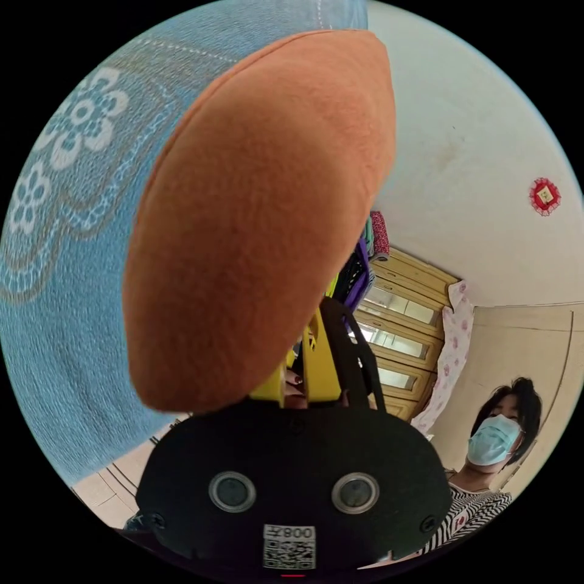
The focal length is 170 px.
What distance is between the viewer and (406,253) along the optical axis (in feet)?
5.766

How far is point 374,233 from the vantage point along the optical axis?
123.2cm

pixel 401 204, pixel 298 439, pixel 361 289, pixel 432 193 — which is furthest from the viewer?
pixel 401 204

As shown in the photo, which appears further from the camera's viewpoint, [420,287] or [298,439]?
[420,287]

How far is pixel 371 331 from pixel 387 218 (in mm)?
1211

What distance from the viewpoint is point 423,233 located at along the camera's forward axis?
1265 millimetres

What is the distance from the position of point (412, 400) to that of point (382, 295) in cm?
146.5

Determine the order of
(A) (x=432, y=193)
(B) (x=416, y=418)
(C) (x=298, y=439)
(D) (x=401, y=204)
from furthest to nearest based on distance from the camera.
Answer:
(B) (x=416, y=418) → (D) (x=401, y=204) → (A) (x=432, y=193) → (C) (x=298, y=439)

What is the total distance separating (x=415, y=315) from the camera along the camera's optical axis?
171.8 cm

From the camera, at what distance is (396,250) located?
69.10 inches

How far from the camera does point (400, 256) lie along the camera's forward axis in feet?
5.700

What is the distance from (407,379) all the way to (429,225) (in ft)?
5.830

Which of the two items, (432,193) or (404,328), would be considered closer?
(432,193)

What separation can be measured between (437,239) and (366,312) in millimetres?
1061

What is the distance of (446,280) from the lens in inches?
63.72

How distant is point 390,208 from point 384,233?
232mm

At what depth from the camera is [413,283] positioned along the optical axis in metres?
1.680

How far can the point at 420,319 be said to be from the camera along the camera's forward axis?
1.705 meters

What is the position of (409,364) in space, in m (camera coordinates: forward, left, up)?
(1.702, -1.408, -0.820)

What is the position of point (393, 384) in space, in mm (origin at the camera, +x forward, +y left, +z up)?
(1736, -1237, -1090)

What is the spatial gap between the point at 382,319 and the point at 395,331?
0.752 ft

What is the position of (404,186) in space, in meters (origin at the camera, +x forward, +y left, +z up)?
(0.885, -0.760, 0.756)

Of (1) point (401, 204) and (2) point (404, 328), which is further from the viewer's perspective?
(2) point (404, 328)
